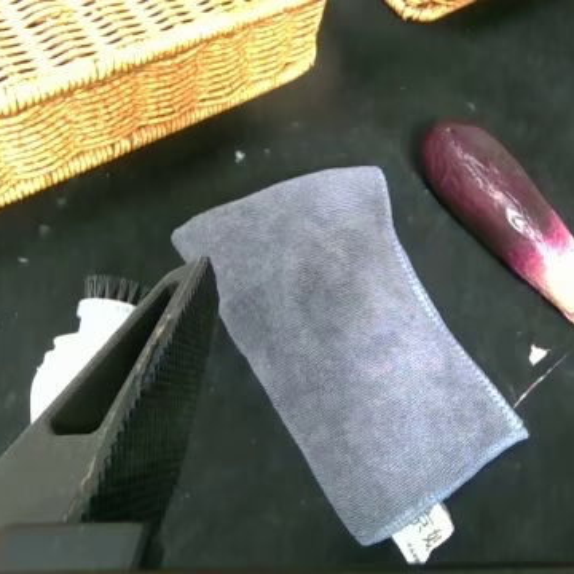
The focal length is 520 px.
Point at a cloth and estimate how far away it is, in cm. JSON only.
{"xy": [343, 367], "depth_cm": 23.9}
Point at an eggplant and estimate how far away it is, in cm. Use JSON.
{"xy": [511, 224], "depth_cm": 28.8}
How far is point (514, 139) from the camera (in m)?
0.348
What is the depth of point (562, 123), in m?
0.365
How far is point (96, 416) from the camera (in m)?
0.078
